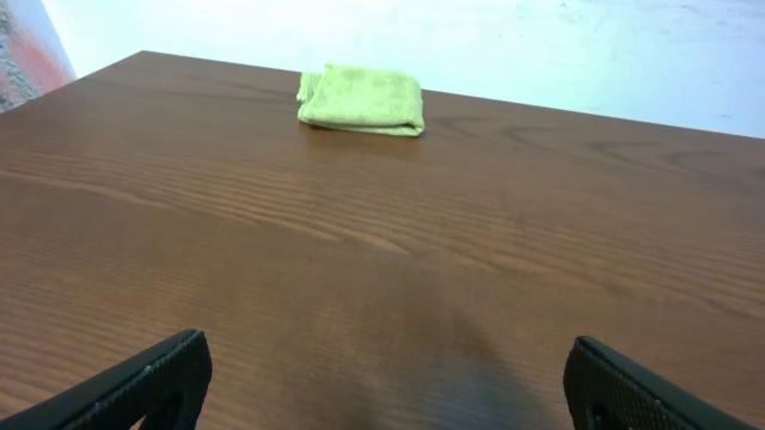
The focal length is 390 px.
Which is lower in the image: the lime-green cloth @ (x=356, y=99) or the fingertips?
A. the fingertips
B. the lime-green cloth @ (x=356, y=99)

A

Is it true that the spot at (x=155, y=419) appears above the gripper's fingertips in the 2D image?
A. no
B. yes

A

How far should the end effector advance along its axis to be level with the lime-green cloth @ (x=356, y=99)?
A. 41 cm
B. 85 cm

A

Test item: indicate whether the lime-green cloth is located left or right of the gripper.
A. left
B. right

A

